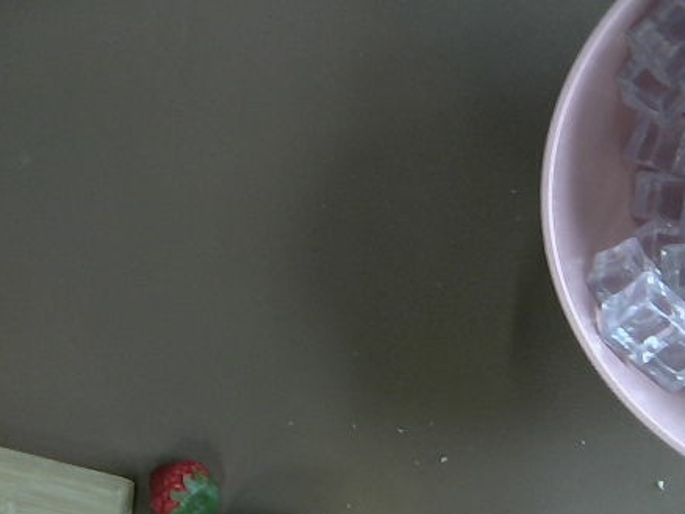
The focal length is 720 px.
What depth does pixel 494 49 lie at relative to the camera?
0.34 m

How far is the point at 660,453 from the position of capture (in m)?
0.33

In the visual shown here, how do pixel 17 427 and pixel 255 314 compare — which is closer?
pixel 255 314

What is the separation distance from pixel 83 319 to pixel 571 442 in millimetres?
261

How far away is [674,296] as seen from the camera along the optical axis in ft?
0.87

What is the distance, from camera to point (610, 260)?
285mm

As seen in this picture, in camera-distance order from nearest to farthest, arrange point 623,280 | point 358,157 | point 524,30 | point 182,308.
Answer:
point 623,280, point 524,30, point 358,157, point 182,308

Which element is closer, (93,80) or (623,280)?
(623,280)

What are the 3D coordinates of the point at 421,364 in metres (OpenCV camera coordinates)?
(0.039, 0.053, 0.357)

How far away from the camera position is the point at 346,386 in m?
0.37

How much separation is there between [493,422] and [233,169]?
18.2cm

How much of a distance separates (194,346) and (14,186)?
0.448 ft

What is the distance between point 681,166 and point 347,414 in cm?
19.5

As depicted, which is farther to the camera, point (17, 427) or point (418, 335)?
point (17, 427)

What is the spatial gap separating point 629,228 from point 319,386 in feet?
0.55

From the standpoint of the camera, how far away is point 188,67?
1.242ft

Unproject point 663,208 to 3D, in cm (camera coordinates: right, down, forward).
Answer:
(13.5, -2.0, 29.7)

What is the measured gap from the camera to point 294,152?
36.7 centimetres

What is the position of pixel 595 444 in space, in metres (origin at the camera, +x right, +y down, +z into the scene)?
(0.118, 0.088, 0.339)

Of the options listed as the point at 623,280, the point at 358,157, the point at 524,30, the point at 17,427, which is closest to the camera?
the point at 623,280

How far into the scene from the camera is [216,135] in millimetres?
377

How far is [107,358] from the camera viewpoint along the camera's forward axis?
15.73 inches

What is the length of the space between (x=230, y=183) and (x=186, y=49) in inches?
2.94
